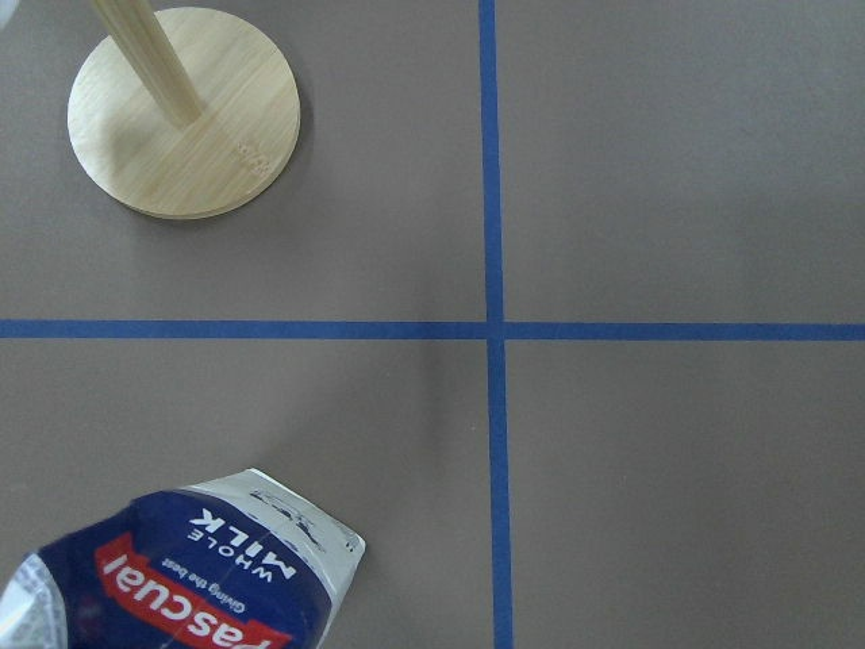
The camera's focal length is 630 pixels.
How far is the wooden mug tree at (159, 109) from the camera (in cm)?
36.2
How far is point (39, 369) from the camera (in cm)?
34.2
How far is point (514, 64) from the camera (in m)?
0.382
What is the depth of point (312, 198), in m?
0.363
